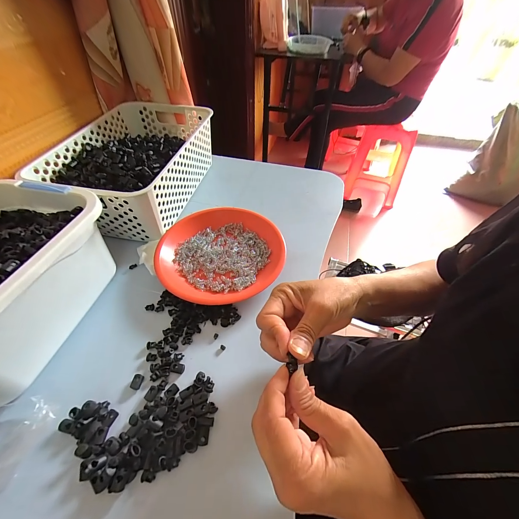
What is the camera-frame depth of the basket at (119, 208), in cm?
47.7
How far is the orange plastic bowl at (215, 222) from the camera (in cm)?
39.4
